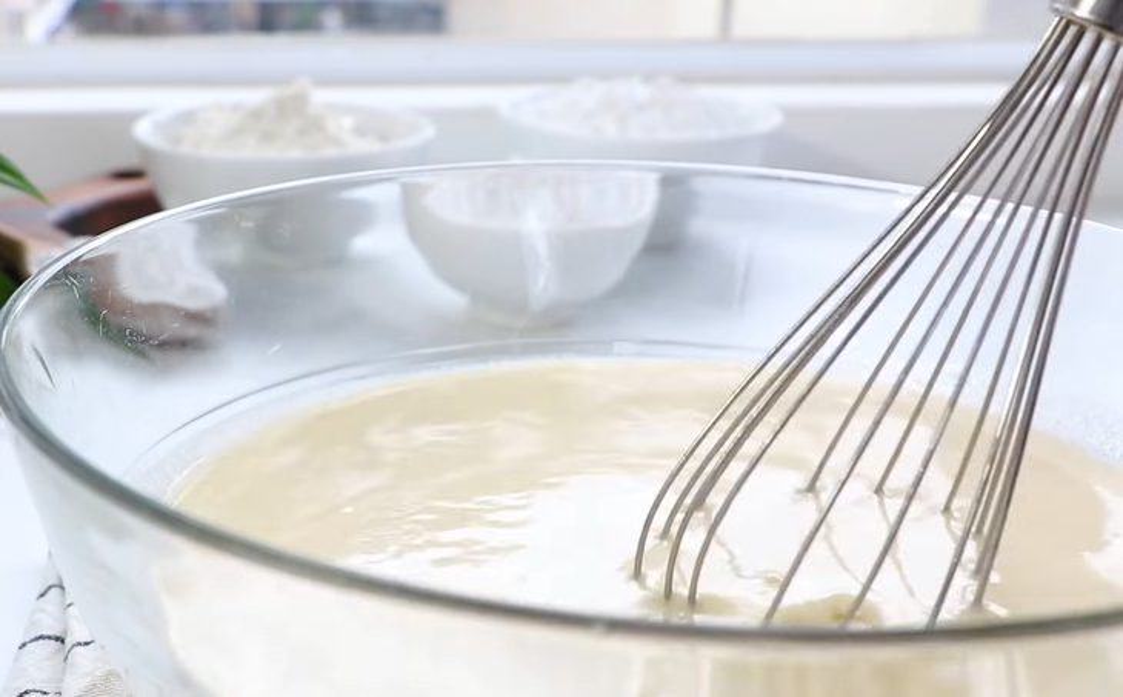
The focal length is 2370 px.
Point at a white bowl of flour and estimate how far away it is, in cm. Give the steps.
Location: (271, 142)
Opposite edges: (142, 154), (434, 130)
Apparent size = √((434 - 142)² + (154 - 130)²) = 293 px
Actual size ≈ 11.5 cm
Depth = focal length · actual size / apparent size = 2370 · 11.5 / 293 = 93.0 cm
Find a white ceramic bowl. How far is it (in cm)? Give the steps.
Location: (268, 170)
Opposite edges: (145, 166), (431, 139)
Apparent size = √((431 - 145)² + (166 - 139)²) = 287 px
Actual size ≈ 11.2 cm
Depth = focal length · actual size / apparent size = 2370 · 11.2 / 287 = 92.5 cm
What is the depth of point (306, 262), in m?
0.773
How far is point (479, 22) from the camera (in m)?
1.196
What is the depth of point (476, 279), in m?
0.806
